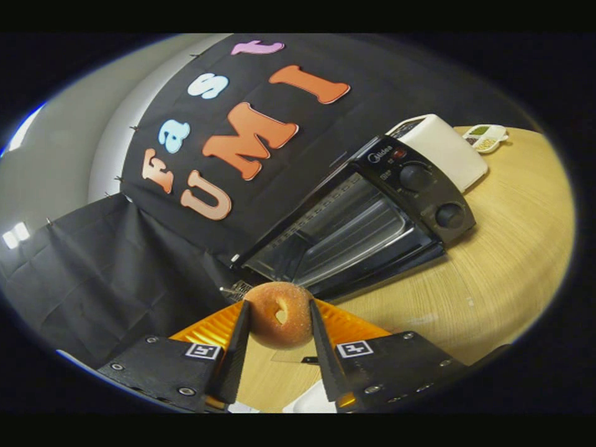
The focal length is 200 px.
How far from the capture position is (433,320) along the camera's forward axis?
162 mm

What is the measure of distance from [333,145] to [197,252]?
1.019 meters

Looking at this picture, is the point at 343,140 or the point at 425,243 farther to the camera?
the point at 343,140

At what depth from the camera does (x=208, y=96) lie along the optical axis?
2.173 feet

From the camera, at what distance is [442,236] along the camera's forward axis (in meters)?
0.215

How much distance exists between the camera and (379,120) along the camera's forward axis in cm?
61.4

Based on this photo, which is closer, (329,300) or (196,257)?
(329,300)

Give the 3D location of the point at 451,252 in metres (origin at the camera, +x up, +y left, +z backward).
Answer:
(-0.042, -0.208, -0.214)

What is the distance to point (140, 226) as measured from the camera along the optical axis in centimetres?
104.8

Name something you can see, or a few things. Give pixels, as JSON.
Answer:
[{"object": "small white divided dish", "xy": [487, 136]}, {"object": "toaster oven", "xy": [367, 224]}, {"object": "sugared doughnut", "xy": [280, 315]}, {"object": "desk", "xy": [505, 273]}, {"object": "white boxy appliance", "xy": [446, 149]}]

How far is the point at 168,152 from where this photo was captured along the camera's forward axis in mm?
836

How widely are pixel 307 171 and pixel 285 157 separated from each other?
106 mm

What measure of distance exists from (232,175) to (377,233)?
73.2 cm

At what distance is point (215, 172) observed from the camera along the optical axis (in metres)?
0.853

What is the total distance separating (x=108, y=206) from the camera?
0.941 metres

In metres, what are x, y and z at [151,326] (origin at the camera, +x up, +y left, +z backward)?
(-0.581, 0.712, -0.683)

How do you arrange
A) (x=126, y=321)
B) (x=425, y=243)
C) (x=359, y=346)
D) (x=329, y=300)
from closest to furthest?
(x=359, y=346)
(x=425, y=243)
(x=329, y=300)
(x=126, y=321)

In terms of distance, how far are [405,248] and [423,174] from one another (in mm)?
119
